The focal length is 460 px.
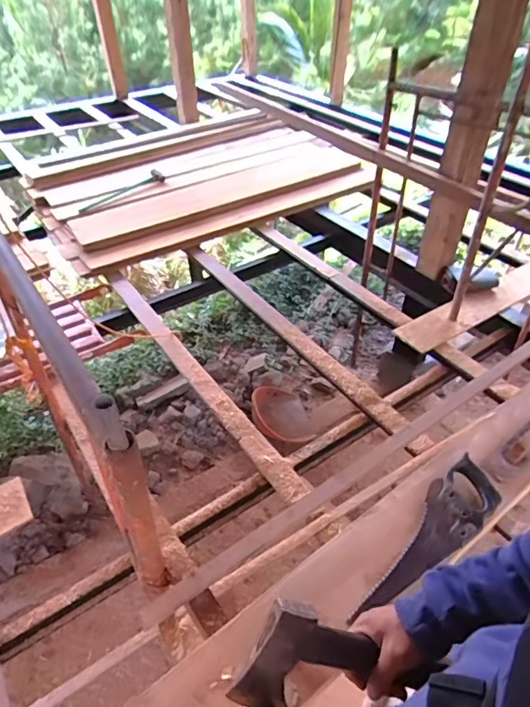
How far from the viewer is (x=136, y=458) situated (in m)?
0.600

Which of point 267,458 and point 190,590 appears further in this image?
point 267,458

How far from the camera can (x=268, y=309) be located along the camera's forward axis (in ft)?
7.200

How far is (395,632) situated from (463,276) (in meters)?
1.818

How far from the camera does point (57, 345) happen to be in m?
0.738

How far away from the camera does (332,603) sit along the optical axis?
70.3cm

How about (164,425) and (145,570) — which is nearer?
(145,570)

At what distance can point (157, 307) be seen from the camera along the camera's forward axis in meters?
2.425

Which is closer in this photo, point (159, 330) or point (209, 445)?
point (159, 330)

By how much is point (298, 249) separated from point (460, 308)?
94.6cm

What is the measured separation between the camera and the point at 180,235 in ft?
8.825

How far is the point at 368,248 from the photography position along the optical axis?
267.9 centimetres

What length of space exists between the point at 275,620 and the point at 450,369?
1.689m

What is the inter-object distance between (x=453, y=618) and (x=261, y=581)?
1783mm

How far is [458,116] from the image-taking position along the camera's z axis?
171.7 centimetres

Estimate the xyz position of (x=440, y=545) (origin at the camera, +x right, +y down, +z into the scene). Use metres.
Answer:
(0.289, 0.315, 0.749)

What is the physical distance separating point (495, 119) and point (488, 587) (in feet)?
5.797

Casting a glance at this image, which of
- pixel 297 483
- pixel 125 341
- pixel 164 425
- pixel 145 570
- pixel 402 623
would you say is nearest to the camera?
pixel 402 623

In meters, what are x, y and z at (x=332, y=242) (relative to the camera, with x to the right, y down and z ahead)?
(0.404, -0.662, 2.748)

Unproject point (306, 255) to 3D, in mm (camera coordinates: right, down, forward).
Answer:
(228, -546, 2565)

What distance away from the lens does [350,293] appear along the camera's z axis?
7.776 feet

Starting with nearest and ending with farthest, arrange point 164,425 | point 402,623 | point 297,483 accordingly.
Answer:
point 402,623 < point 297,483 < point 164,425

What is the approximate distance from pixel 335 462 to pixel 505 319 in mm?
1091
